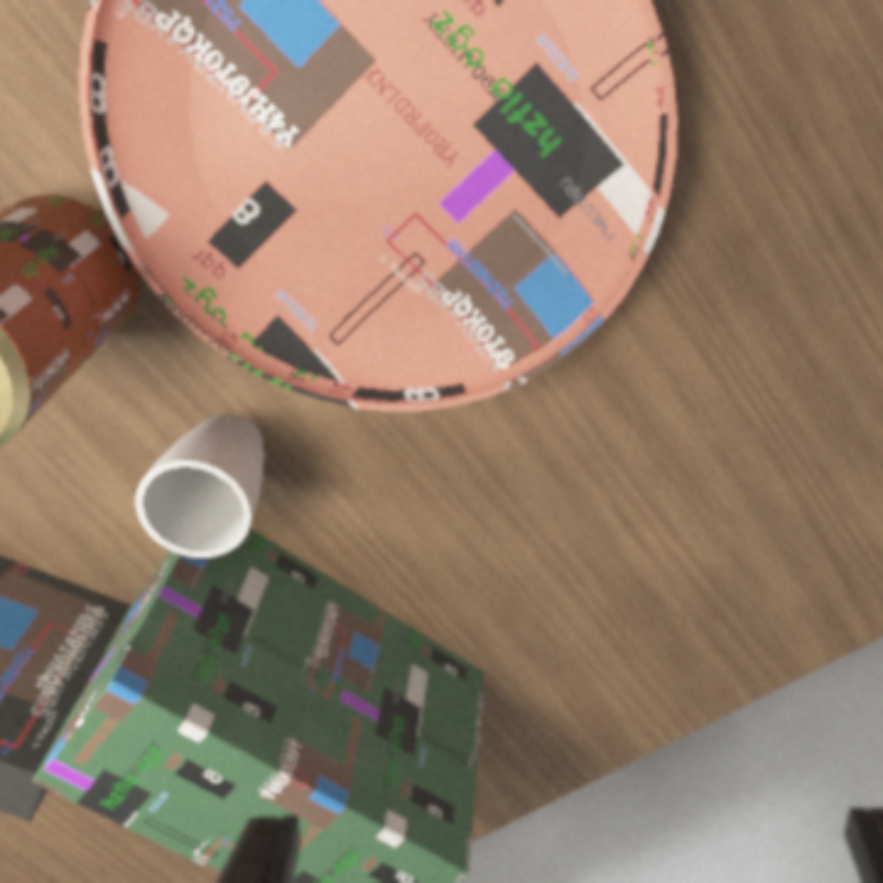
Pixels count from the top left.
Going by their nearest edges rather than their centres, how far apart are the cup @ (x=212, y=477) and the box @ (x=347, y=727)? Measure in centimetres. 1.3
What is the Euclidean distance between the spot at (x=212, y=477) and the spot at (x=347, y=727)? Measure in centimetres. 13.6
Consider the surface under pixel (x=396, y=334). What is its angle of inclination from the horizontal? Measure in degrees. 17
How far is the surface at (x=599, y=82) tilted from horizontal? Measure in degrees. 17
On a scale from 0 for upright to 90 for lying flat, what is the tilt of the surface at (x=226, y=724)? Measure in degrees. 1
